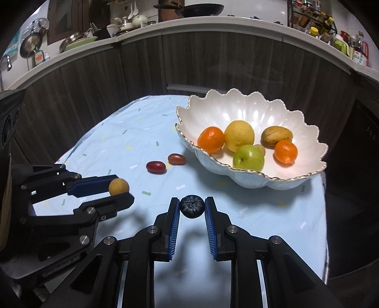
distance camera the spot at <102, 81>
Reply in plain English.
Looking through the camera, the spot at <102, 81> is about 70.2 cm away.
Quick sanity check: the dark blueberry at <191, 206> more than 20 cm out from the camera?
no
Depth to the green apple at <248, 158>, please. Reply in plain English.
From the lens, the green apple at <248, 158> is about 18.8 cm away.
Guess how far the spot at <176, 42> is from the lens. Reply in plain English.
The spot at <176, 42> lies at roughly 54.9 cm from the camera.
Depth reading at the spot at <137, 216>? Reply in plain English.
Looking through the camera, the spot at <137, 216> is about 18.2 cm away.
